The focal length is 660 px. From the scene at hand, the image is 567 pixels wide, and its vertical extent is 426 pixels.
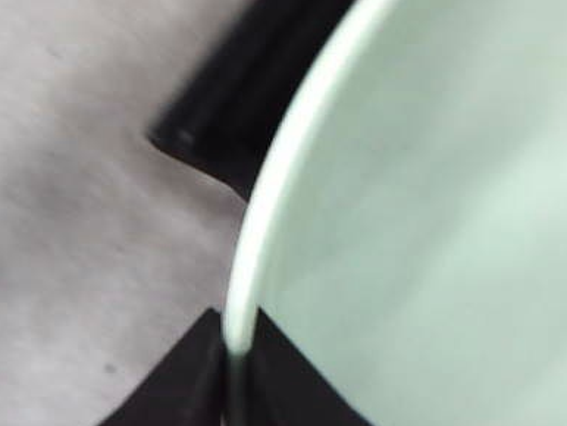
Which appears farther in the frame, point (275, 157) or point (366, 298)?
point (366, 298)

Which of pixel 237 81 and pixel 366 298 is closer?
pixel 366 298

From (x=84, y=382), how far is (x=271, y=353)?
10.50 inches

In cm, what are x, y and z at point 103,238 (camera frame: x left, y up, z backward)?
(9.5, -1.4, -34.5)

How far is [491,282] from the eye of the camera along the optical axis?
0.532 ft

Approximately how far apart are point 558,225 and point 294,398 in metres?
0.10

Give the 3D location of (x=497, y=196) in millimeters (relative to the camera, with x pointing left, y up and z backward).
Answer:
(-48, 4, -154)

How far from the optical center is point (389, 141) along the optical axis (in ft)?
0.43

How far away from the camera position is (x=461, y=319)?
0.16m

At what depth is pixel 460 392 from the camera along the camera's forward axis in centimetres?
17.0

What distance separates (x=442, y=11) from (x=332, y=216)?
0.141 feet

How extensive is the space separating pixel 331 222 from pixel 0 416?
0.29 meters

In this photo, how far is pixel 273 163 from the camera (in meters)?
0.10

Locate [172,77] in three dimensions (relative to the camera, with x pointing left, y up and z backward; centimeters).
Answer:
(5.8, 7.2, -34.2)

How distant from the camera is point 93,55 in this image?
35.8 centimetres

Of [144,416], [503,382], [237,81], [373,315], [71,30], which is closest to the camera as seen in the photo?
[144,416]

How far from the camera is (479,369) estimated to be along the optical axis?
0.17m

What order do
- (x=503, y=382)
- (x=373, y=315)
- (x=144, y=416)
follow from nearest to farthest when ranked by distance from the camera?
1. (x=144, y=416)
2. (x=373, y=315)
3. (x=503, y=382)

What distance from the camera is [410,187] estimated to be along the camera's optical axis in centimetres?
14.0

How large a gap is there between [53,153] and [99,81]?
4.8 centimetres

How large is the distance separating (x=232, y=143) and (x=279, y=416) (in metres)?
0.20

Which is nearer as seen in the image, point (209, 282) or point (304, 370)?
point (304, 370)

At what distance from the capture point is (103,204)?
347mm
